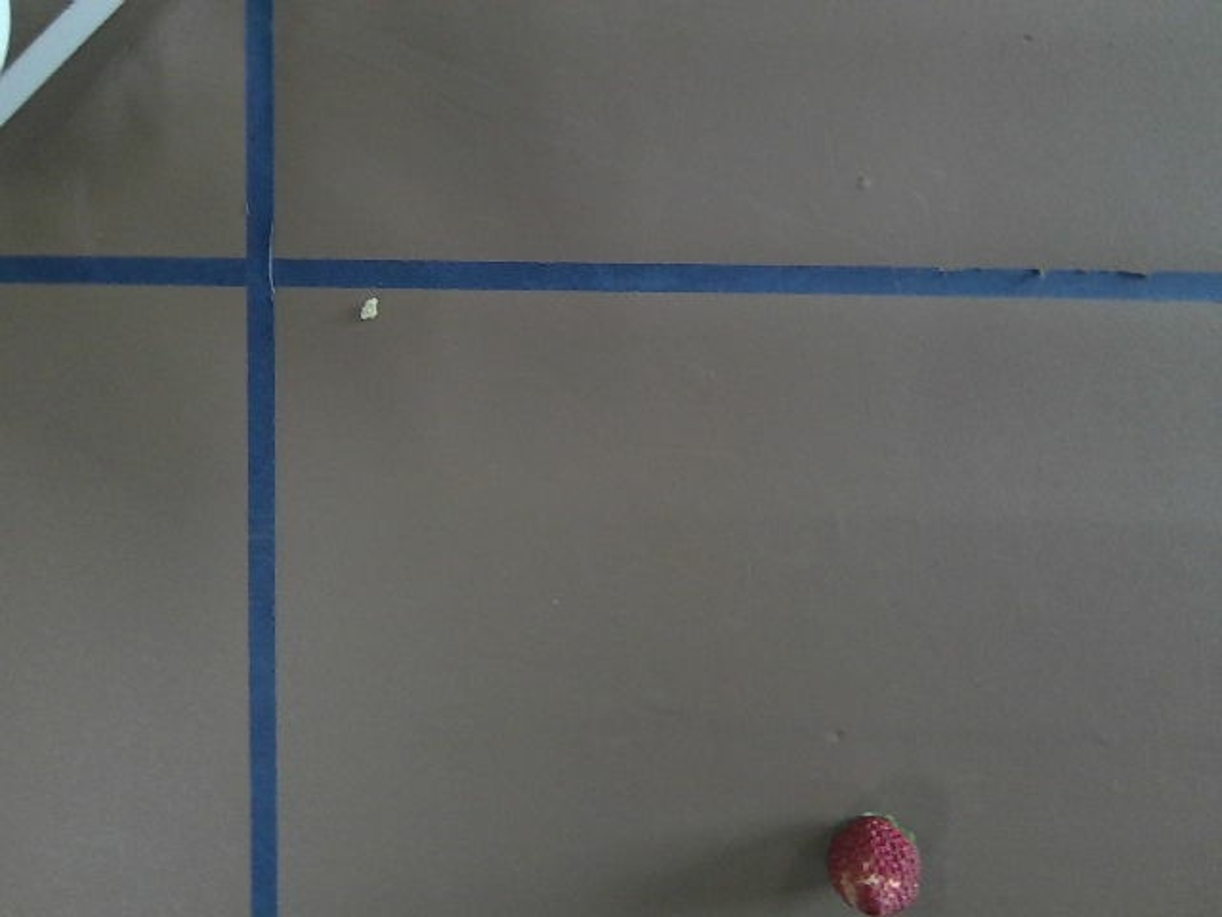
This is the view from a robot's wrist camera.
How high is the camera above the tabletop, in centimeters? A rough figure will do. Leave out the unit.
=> 31
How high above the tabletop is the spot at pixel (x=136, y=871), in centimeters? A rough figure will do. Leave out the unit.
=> 0
